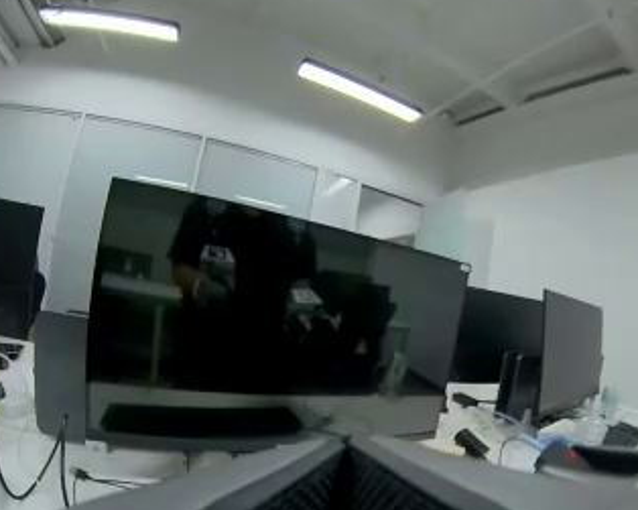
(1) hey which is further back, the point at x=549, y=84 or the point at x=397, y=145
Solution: The point at x=397, y=145
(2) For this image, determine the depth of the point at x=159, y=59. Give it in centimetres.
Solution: 260cm
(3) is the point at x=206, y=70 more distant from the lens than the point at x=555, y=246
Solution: Yes
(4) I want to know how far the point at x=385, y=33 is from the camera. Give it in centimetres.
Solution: 261cm
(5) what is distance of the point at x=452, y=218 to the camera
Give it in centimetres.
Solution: 299cm
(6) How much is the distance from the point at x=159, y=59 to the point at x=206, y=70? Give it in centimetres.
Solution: 47cm
